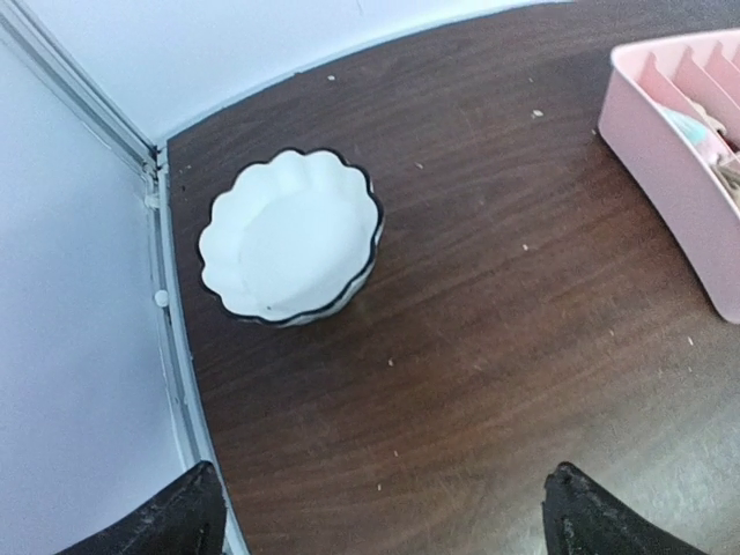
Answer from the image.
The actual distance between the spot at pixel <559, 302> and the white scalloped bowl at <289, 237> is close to 8.2 in.
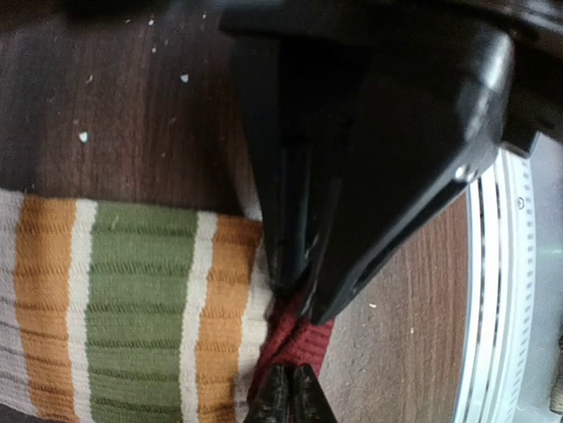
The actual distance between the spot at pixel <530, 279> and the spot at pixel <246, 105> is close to 11.1 in.
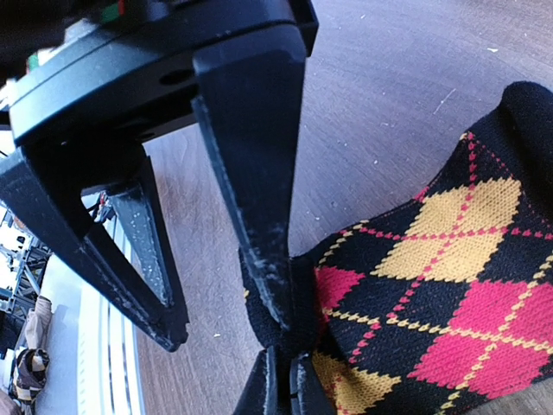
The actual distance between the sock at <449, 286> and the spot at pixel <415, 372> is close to 1.1 in.
